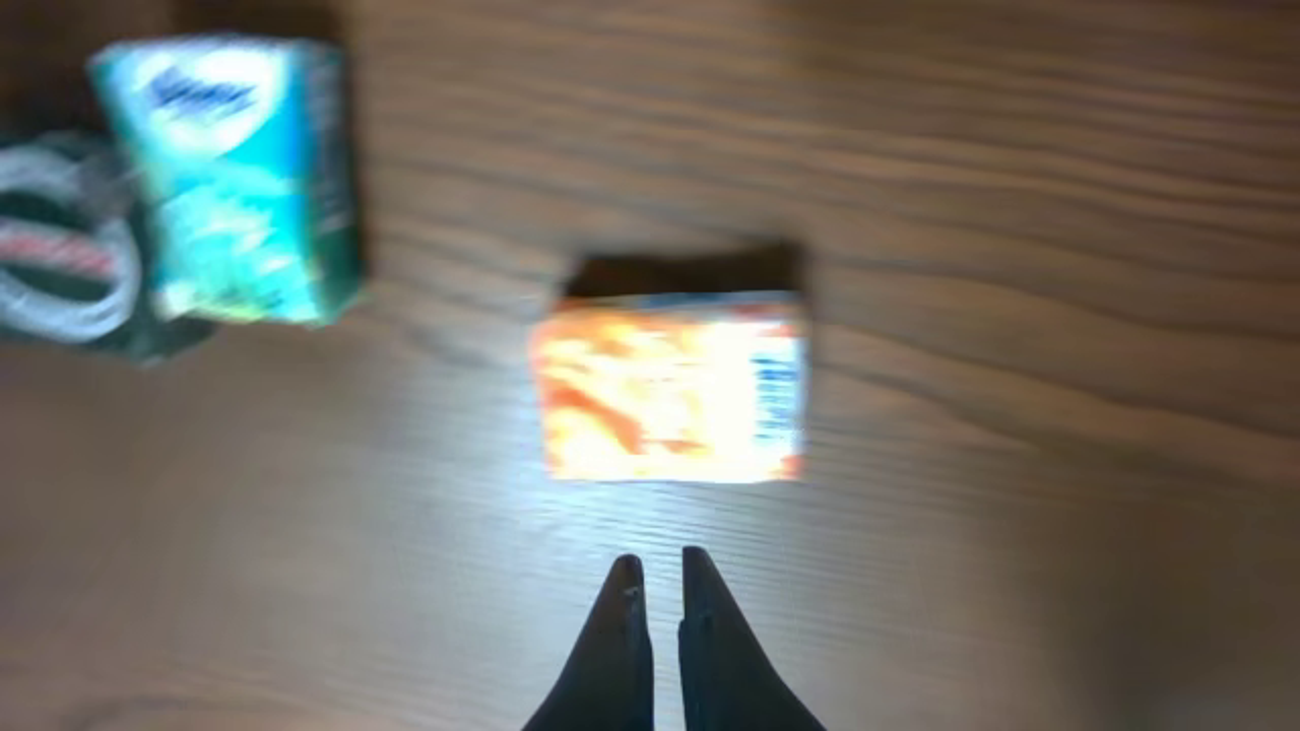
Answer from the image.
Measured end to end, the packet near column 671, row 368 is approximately 7.6 centimeters.
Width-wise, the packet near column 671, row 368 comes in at 5.4 centimeters.
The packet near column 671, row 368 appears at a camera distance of 18.8 centimeters.
